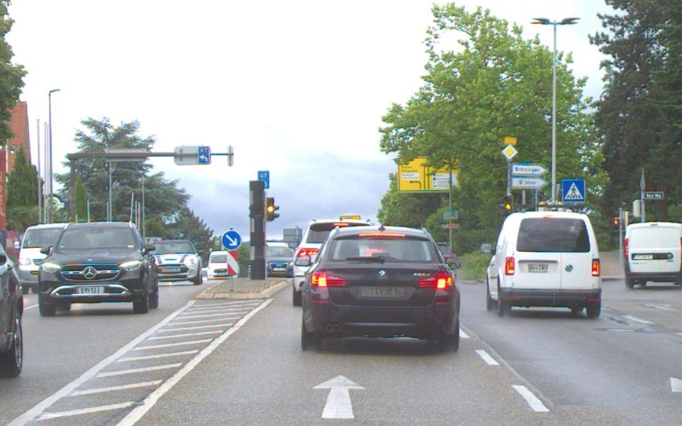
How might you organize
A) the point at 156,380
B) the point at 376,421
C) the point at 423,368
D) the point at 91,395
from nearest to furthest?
the point at 376,421 < the point at 91,395 < the point at 156,380 < the point at 423,368

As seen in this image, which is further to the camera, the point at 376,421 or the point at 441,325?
the point at 441,325

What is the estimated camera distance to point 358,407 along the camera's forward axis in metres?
18.2

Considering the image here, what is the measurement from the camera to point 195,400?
18.5 m

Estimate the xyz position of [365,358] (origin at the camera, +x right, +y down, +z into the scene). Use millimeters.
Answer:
(283, 1637, 25016)

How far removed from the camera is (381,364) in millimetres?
23934

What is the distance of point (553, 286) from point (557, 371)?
13445 mm

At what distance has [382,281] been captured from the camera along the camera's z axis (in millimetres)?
24460

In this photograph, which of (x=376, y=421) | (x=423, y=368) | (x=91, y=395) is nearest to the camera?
(x=376, y=421)

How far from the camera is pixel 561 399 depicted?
19.5 m

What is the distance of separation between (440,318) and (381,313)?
66 centimetres

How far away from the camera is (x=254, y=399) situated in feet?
61.5

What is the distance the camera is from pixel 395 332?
24421 millimetres

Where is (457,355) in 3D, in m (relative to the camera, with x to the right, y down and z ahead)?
(1.37, 1.67, 25.94)

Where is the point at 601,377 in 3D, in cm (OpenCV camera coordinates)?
(262, 164, 2210)

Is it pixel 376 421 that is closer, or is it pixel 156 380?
pixel 376 421

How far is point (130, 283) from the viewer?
38609mm

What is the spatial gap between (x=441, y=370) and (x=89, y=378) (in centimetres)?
384

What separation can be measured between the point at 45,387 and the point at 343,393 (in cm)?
283

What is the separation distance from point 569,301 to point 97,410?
19.3m

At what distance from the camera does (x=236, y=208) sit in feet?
153

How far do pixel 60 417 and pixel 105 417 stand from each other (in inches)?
17.6
